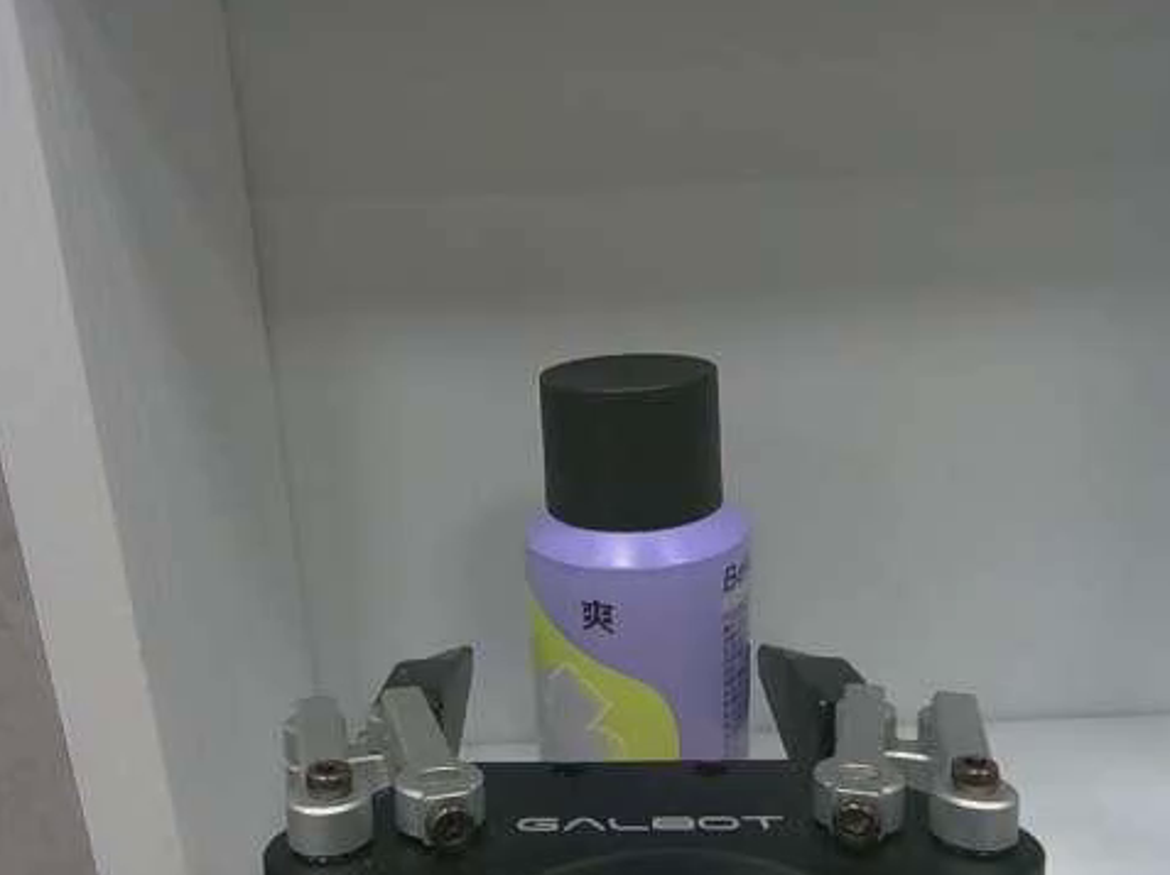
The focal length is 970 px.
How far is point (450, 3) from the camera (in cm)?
21.6
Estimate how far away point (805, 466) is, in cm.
24.9
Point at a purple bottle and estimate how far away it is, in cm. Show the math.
Position in the image: (638, 552)
Edges: (528, 558), (746, 558)
Span in pixels = 746 − 528 = 218 px
Actual span ≈ 4.1 cm
Distance from the camera = focal length × actual span ÷ span in pixels = 970 × 4.1 ÷ 218 = 18.2 cm
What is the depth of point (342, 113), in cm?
22.2
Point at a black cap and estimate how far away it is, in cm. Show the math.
Position in the image: (631, 437)
Edges: (545, 446), (716, 439)
Span in pixels = √((716 − 545)² + (446 − 439)²) = 171 px
Actual span ≈ 3.2 cm
Distance from the camera = focal length × actual span ÷ span in pixels = 970 × 3.2 ÷ 171 = 18.2 cm
